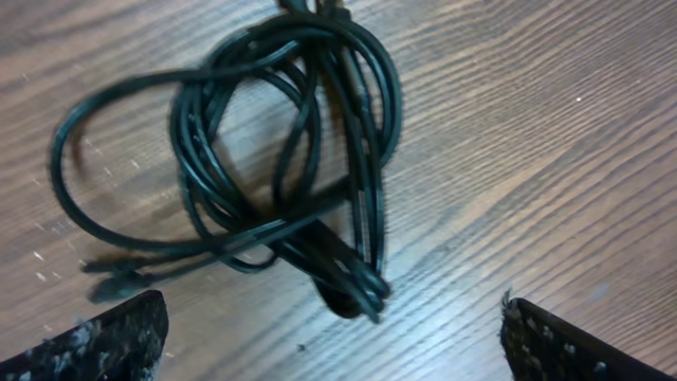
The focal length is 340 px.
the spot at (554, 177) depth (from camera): 19.2 centimeters.
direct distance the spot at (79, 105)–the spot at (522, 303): 19.0 centimeters.
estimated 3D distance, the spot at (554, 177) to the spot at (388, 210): 9.7 centimeters.
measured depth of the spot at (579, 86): 18.4 centimeters.
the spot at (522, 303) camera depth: 8.9 centimeters.
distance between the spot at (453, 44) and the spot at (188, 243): 16.2 centimeters.
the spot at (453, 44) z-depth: 17.1 centimeters.
